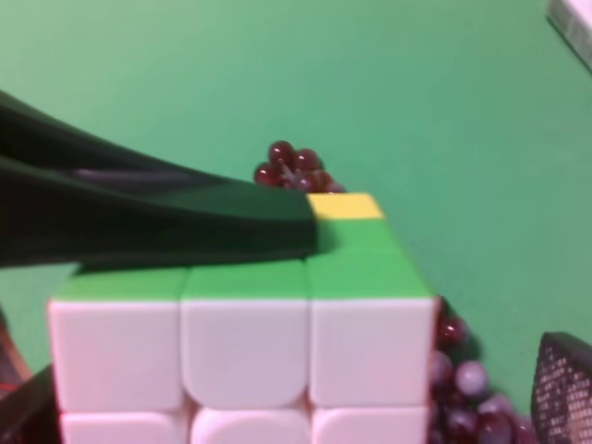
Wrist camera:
gap between jaw tips and the cube at (245, 357)? Tell me briefly.
Distance from the claw tips to the cube at (245, 357) is estimated at 3.9cm.

